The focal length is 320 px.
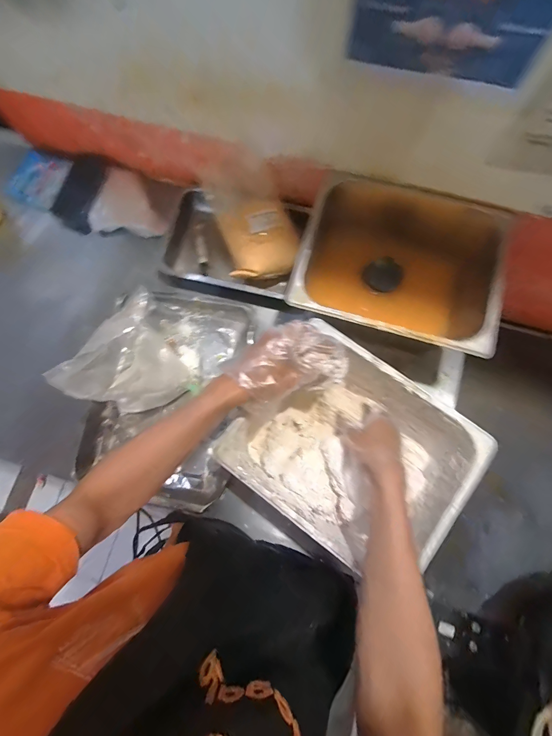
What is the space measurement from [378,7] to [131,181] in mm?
536

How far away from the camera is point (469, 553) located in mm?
737

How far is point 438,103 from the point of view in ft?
1.377

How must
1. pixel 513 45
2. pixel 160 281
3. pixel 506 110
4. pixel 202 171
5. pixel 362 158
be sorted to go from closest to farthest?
pixel 513 45 → pixel 506 110 → pixel 362 158 → pixel 202 171 → pixel 160 281

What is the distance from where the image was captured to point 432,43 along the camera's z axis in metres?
0.355

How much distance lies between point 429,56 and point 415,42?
23 mm

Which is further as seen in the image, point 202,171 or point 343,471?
point 202,171

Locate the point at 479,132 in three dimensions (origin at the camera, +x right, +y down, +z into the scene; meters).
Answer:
(0.287, -0.331, 0.445)

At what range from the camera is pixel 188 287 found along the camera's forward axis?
24.39 inches

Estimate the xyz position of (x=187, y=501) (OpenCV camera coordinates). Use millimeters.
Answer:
(-148, 223, 528)

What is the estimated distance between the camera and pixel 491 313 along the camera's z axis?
49.5cm

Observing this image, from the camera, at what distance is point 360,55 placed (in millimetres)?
382

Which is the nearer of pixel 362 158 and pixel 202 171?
pixel 362 158

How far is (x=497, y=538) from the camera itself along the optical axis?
73.4 centimetres

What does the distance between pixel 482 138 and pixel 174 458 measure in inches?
24.20

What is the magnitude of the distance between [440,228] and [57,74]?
0.820m

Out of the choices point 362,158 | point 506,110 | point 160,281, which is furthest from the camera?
point 160,281

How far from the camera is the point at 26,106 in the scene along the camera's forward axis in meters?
0.667

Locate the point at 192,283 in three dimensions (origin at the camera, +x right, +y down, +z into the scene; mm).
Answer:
(-164, -165, 618)

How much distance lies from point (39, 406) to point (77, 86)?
35.21 inches

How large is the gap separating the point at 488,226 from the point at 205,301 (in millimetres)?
532

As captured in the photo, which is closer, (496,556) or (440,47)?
(440,47)

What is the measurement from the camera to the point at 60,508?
34.3 cm
